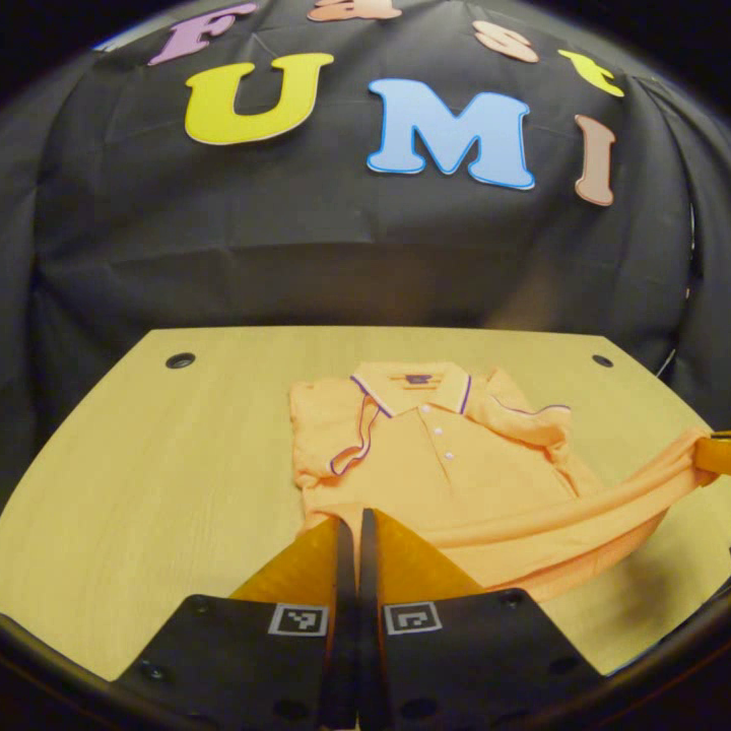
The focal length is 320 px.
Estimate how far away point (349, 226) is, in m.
0.58
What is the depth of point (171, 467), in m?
0.30
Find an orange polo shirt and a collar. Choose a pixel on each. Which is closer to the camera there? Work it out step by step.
Orange polo shirt: pixel (423, 445), depth ≈ 35.4 cm
Collar: pixel (397, 384), depth ≈ 45.7 cm
Compare the depths: 35.4 < 45.7
Answer: orange polo shirt
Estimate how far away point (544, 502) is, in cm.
26.9
